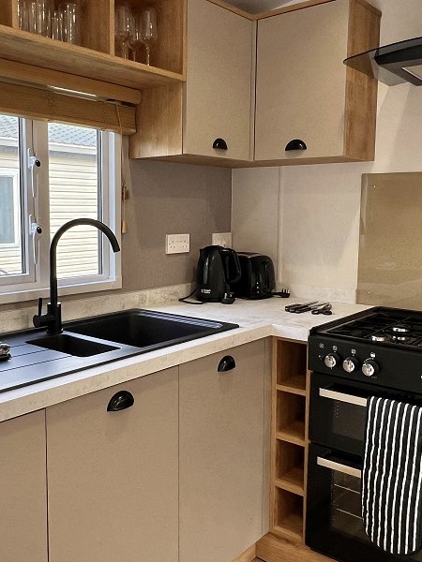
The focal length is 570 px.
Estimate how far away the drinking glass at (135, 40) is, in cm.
219.5
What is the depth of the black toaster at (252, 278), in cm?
276.2
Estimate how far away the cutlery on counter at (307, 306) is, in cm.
248.0
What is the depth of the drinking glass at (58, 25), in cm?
193.1
